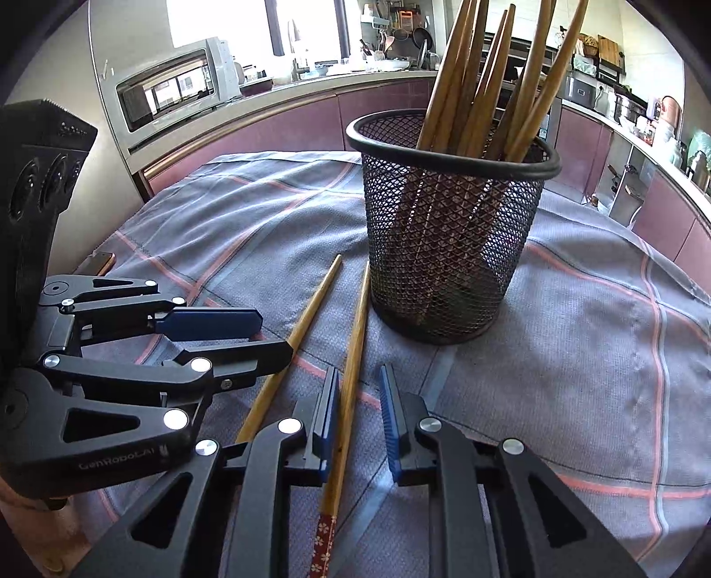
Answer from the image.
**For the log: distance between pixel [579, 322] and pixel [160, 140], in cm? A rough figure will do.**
70 cm

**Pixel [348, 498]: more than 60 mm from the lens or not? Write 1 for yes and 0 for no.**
1

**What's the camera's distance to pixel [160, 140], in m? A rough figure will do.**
0.38 m

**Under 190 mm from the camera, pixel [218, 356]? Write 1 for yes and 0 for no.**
1

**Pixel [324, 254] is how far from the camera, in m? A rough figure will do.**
0.18 m

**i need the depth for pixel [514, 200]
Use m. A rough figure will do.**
0.08 m

